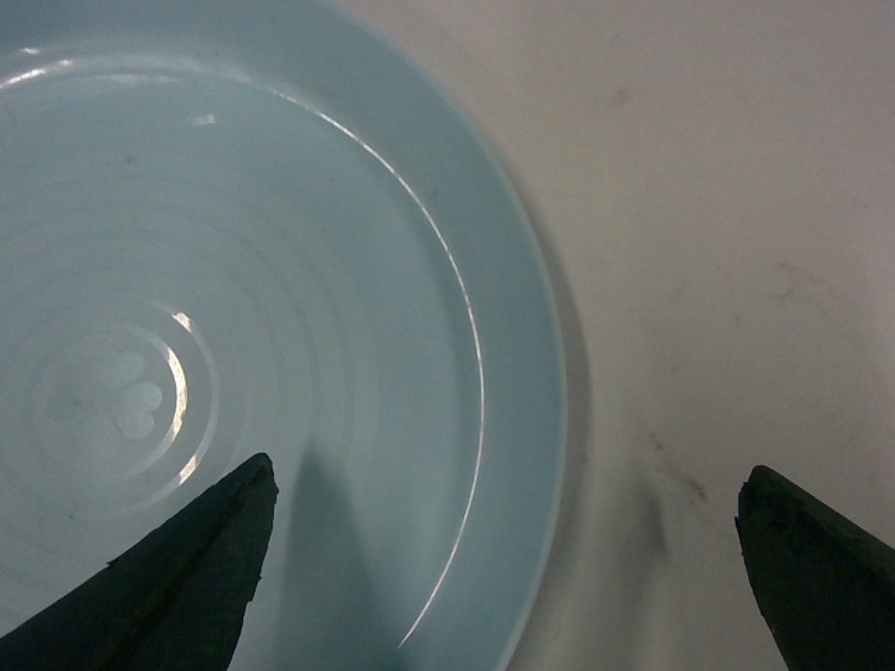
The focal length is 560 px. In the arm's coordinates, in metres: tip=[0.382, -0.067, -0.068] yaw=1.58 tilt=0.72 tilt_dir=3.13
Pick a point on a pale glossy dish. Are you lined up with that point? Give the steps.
Pale glossy dish: at (251, 306)
Where the gripper would land if lowered straight down: (497, 471)
Gap right in the image ~ -0.052 m
Gap up in the image ~ 0.033 m
Image right, in the arm's axes = (cos(yaw), sin(yaw)) = (cos(1.58), sin(1.58)) = (-0.009, 1.000)
Image up, in the arm's axes = (-sin(yaw), cos(yaw)) = (-1.000, -0.009)
Move = gap right * image right + gap up * image up = -0.052 * (-0.009, 1.000) + 0.033 * (-1.000, -0.009) = (-0.033, -0.052) m
Goal = tip + move = (0.382, -0.067) + (-0.033, -0.052) = (0.349, -0.119) m
Distance to move = sqrt((-0.033)**2 + (-0.052)**2) = 0.062 m
Lined up (within 0.02 m)? 0.062 >= 0.02, so no
